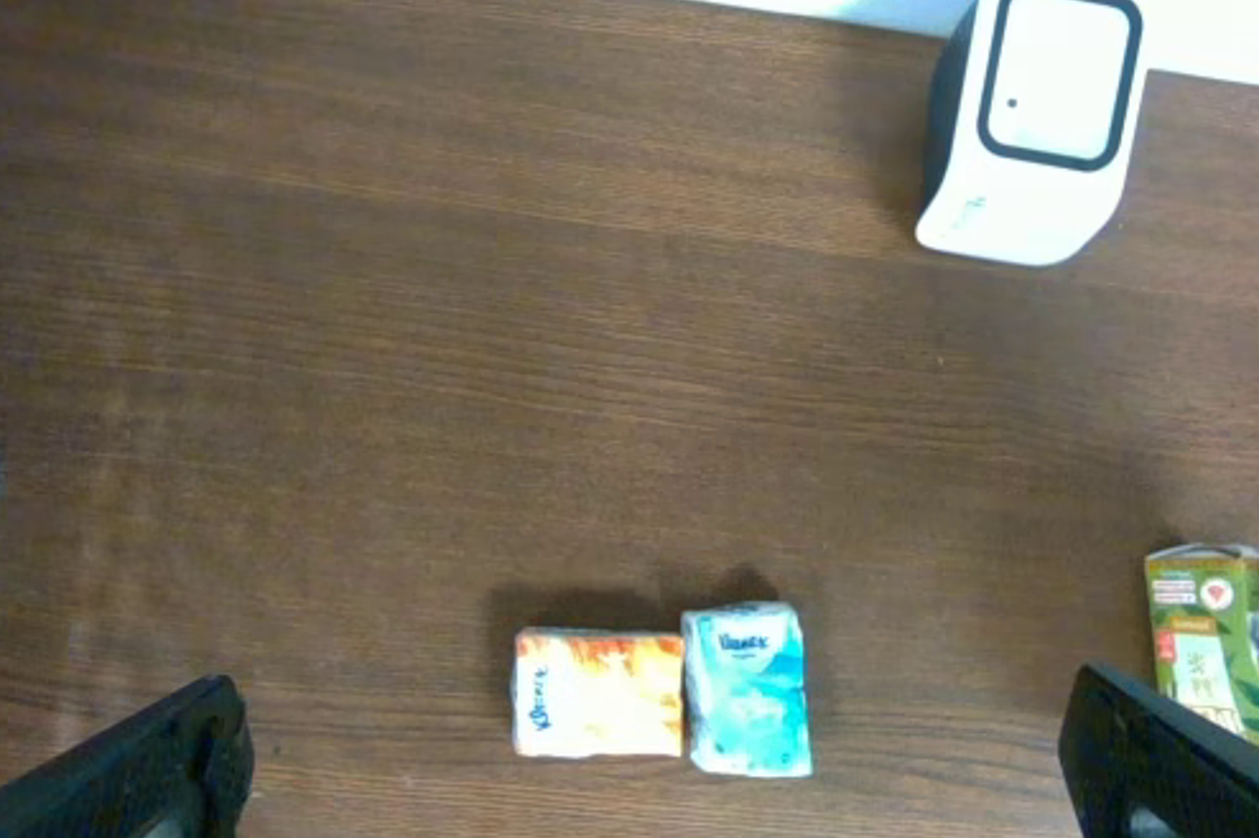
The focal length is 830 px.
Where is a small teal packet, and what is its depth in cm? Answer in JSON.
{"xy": [742, 640], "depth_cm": 37.1}
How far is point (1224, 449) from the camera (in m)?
0.452
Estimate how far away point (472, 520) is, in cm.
40.3
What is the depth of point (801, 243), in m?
0.454
